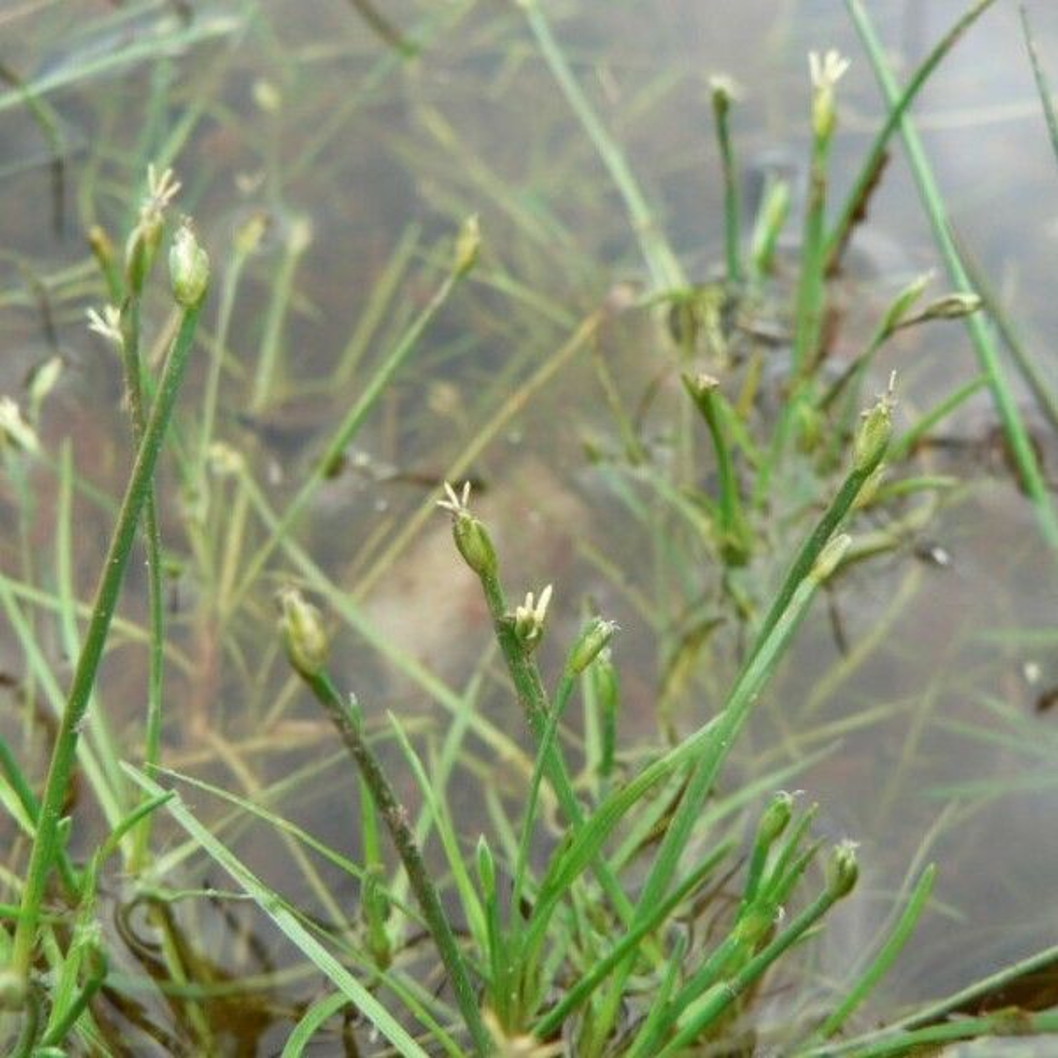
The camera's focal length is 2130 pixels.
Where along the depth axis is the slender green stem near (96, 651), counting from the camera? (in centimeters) About 9.6 cm.
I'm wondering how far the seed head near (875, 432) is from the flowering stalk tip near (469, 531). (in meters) About 0.018 m.
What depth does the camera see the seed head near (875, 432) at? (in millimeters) About 93 mm.
